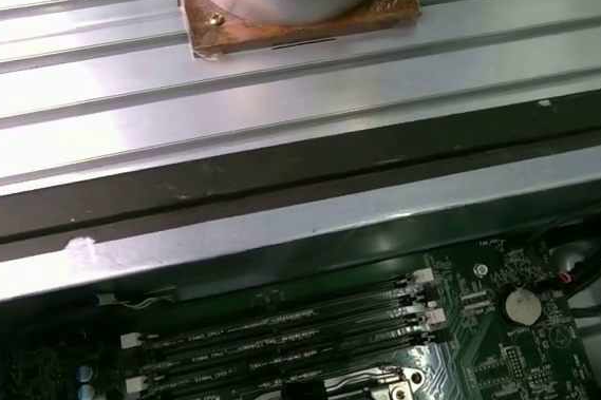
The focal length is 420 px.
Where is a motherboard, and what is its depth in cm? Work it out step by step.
Pixel: (453, 342)
Edge pixels: (5, 362), (587, 361)
Size in pixels = sqrt((587 - 5)^2 + (362 - 361)^2) = 582 px
Real size ≈ 30.6 cm
Distance = focal length * real size / size in pixels = 420 * 30.6 / 582 = 22.1 cm
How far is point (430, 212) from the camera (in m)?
0.080
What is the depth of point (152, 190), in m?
0.075
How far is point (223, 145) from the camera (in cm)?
26.6
